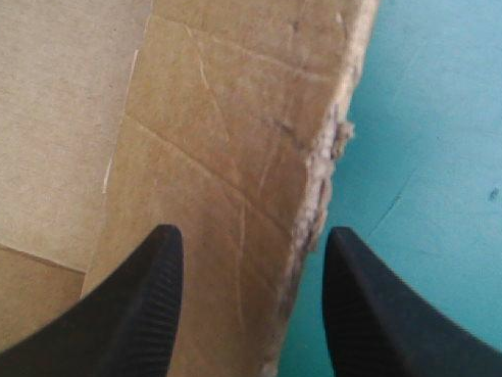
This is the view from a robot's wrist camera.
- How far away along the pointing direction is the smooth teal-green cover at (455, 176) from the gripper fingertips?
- 88 millimeters
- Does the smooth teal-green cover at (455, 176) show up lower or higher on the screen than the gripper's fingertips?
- Higher
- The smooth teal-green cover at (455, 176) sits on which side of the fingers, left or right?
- Right
